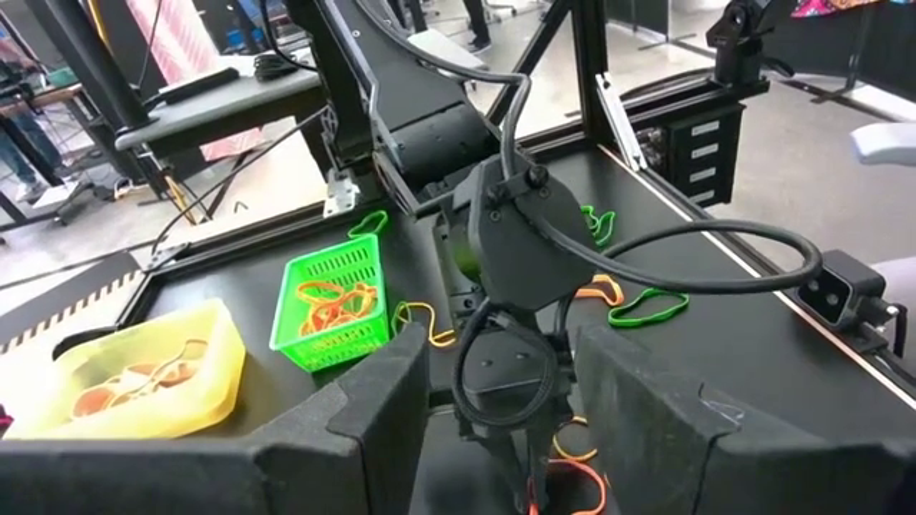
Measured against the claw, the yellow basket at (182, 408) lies left.
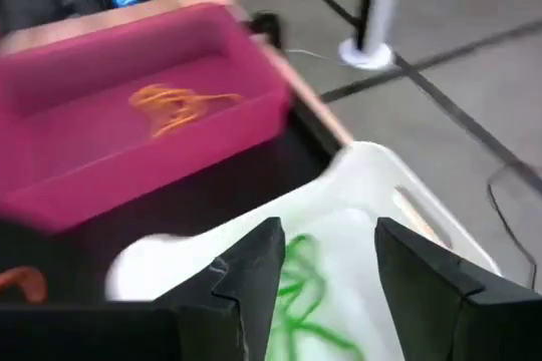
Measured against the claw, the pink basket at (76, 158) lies left.
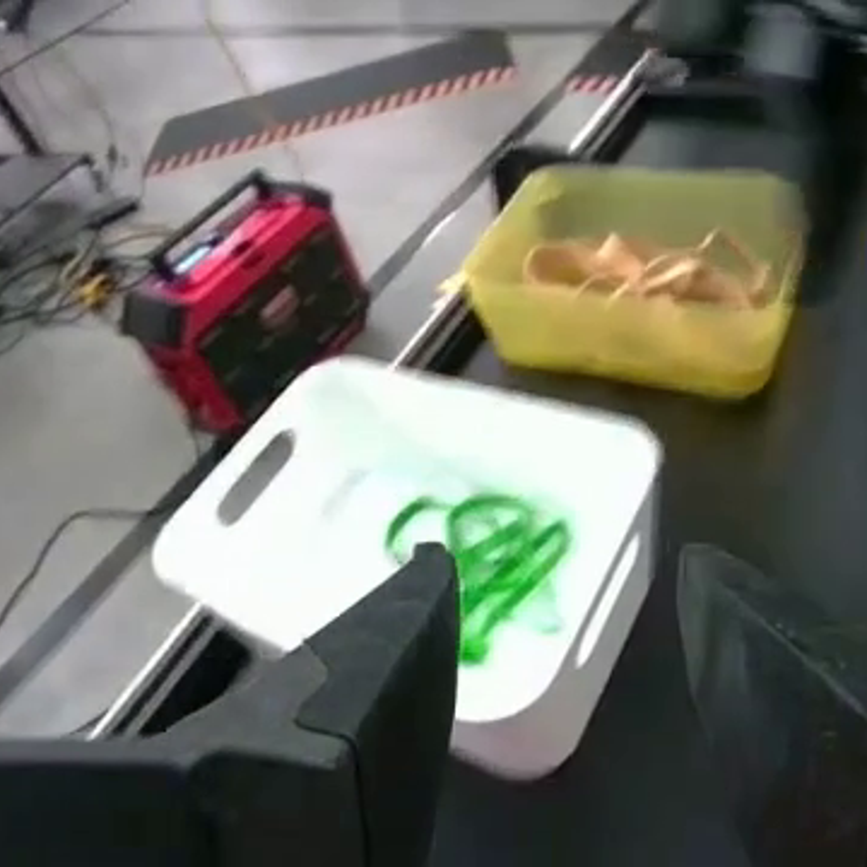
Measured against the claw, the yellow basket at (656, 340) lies right.
